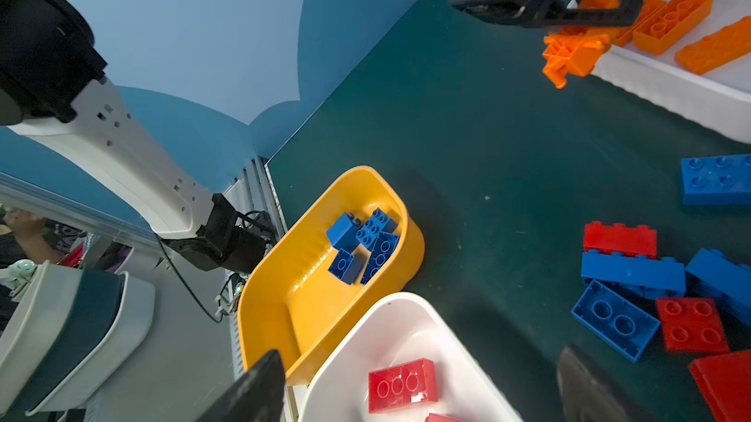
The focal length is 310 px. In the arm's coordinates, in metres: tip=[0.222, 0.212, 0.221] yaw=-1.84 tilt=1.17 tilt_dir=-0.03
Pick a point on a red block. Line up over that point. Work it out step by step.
Red block: pixel (749, 388)
Where the gripper would land: (539, 403)
Offset right in the image ≈ 0.121 m
Offset up in the image ≈ 0.001 m
Image right, in the arm's axes = (cos(yaw), sin(yaw)) = (cos(-1.84), sin(-1.84)) = (-0.266, -0.964)
Image up, in the arm's axes = (-sin(yaw), cos(yaw)) = (0.964, -0.266)
Move = offset right * image right + offset up * image up = 0.121 * (-0.266, -0.964) + 0.001 * (0.964, -0.266) = (-0.031, -0.117) m
Goal = tip + move = (0.222, 0.212) + (-0.031, -0.117) = (0.191, 0.095) m
Distance to move = sqrt((-0.031)^2 + (-0.117)^2) = 0.121 m
Lined up already (within 0.02 m)? 0.121 >= 0.02, so no
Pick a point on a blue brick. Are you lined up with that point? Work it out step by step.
Blue brick: pixel (606, 314)
Where the gripper would land: (539, 403)
Offset right in the image ≈ 0.065 m
Offset up in the image ≈ 0.052 m
Image right, in the arm's axes = (cos(yaw), sin(yaw)) = (cos(-1.84), sin(-1.84)) = (-0.266, -0.964)
Image up, in the arm's axes = (-sin(yaw), cos(yaw)) = (0.964, -0.266)
Move = offset right * image right + offset up * image up = 0.065 * (-0.266, -0.964) + 0.052 * (0.964, -0.266) = (0.033, -0.076) m
Goal = tip + move = (0.222, 0.212) + (0.033, -0.076) = (0.255, 0.136) m
Distance to move = sqrt(0.033^2 + (-0.076)^2) = 0.083 m
Lined up (within 0.02 m)? 0.083 >= 0.02, so no
